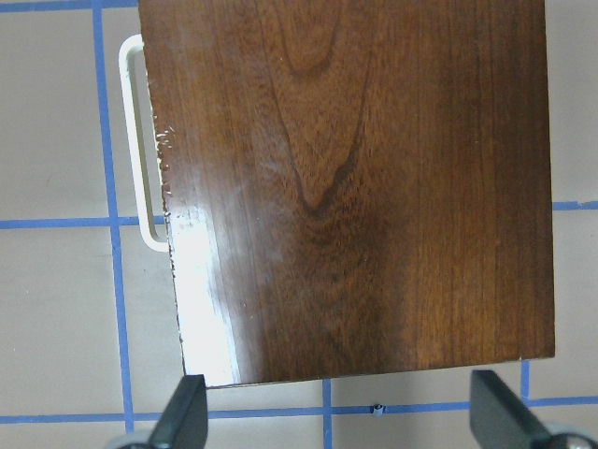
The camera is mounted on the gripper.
**Q: distance between the spot at (103, 293) and the spot at (335, 384) (centimetres)? Roughly is fine.**
30

**From this vantage point, how far off is the spot at (567, 160) (centimetres)? Roughly is fine.**
51

**What's the additional depth of the spot at (390, 389) compared with the spot at (366, 214) (centimetres)? Roughly is fine.**
24

**Range to the spot at (103, 293) (centimetres)? Roughly is fine.**
52

**Between the spot at (390, 389) and the spot at (567, 160), how far is it (centimetres)? Roughly is fine.**
35

